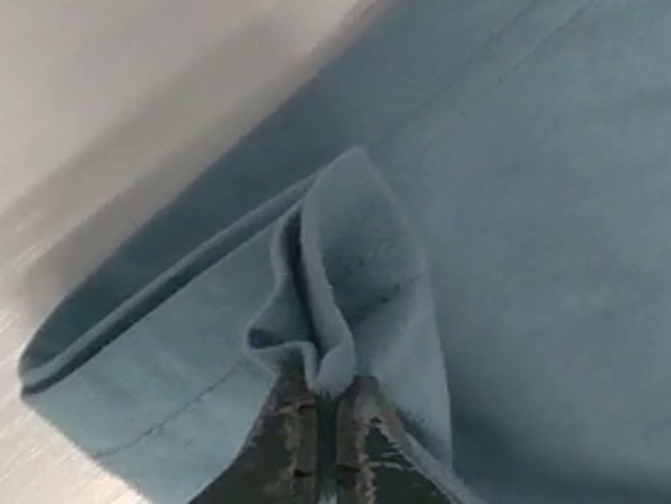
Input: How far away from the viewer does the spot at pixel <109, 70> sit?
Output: 7.2 in
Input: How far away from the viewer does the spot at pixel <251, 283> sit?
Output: 7.2 in
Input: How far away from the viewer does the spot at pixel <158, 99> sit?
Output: 7.3 in
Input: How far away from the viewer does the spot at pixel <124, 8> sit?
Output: 7.1 in
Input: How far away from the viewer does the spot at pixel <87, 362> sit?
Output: 7.5 in
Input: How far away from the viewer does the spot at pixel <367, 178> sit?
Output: 7.0 in
